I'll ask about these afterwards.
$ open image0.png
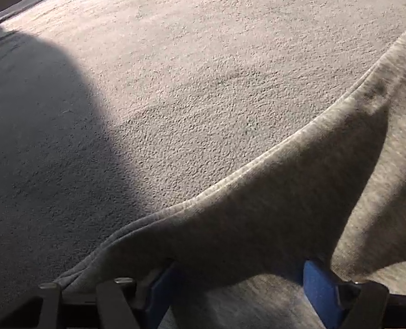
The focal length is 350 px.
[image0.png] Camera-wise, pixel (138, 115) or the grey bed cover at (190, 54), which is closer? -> pixel (138, 115)
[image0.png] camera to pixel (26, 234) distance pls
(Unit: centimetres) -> 20.2
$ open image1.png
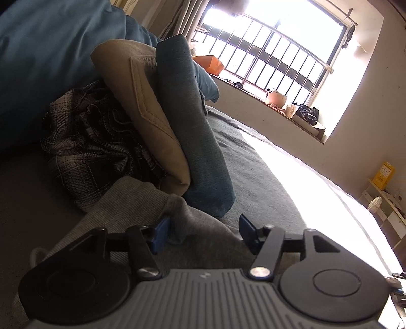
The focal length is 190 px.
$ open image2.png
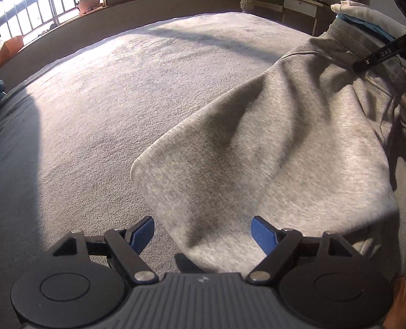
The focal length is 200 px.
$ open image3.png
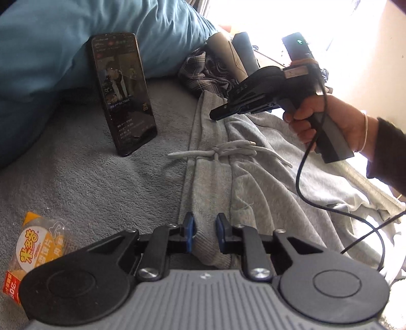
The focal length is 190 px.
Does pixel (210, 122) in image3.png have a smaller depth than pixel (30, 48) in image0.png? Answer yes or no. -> yes
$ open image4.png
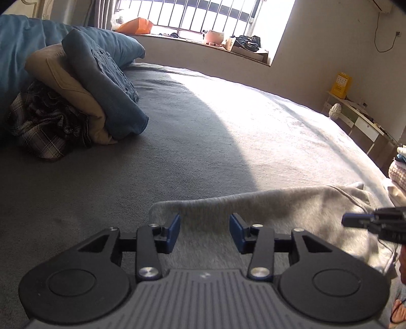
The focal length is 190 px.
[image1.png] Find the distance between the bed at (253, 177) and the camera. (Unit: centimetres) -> 40.8
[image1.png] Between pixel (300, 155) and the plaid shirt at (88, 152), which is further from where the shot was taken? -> pixel (300, 155)
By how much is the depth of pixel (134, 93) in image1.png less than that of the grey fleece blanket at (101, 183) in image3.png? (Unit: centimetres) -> 3.4
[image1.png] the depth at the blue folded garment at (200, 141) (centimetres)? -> 18.1
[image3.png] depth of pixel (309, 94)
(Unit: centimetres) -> 19.8
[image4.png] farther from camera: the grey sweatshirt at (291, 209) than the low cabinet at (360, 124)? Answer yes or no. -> no
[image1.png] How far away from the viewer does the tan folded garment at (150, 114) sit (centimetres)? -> 15.8
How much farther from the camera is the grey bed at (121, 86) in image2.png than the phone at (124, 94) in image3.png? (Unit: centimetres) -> 11.7
